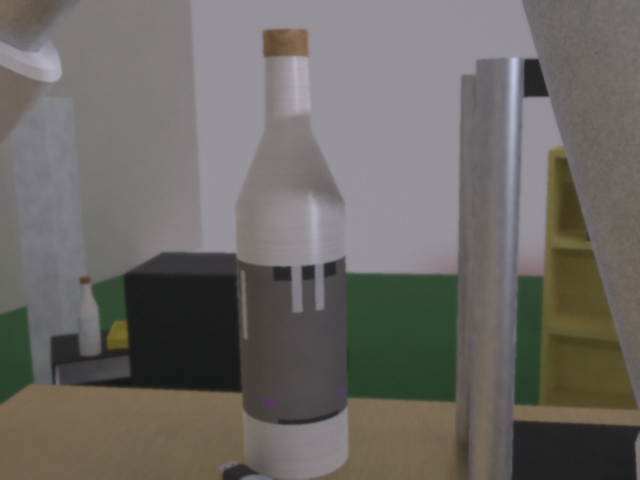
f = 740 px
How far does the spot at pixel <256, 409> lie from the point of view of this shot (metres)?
0.508 metres
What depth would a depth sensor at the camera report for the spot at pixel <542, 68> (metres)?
0.156 metres
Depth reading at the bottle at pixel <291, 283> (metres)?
0.481 metres
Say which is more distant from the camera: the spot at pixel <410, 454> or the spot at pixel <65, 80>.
the spot at pixel <65, 80>
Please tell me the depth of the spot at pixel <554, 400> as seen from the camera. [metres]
2.198 metres
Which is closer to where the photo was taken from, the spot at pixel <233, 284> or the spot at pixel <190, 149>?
the spot at pixel <233, 284>
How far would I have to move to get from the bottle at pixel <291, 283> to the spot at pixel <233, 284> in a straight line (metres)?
1.101 metres
